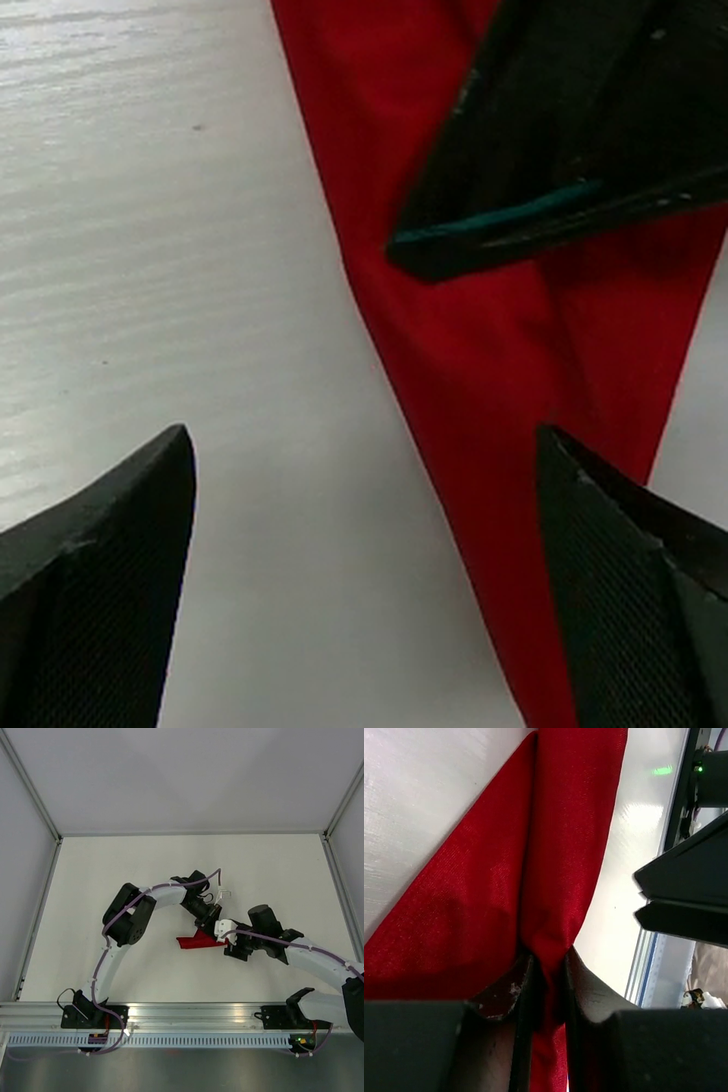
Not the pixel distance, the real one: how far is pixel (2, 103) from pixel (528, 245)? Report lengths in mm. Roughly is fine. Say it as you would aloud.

One hundred eight millimetres

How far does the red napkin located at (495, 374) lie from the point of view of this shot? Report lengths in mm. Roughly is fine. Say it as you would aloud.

One hundred eighty-five millimetres

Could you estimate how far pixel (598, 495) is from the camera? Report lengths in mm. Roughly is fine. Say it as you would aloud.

One hundred thirteen millimetres

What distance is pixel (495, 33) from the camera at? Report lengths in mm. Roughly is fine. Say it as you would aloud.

One hundred forty-two millimetres

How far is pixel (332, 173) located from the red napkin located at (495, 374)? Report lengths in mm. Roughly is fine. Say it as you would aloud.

Fifty-six millimetres

